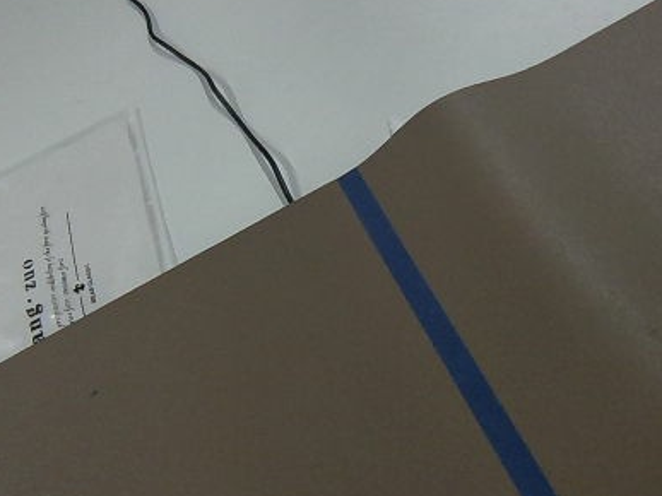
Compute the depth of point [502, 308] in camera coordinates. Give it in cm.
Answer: 28.9
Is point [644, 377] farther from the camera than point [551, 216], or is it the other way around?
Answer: point [551, 216]
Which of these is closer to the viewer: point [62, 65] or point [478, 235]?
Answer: point [478, 235]
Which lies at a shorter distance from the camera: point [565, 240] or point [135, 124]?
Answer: point [565, 240]
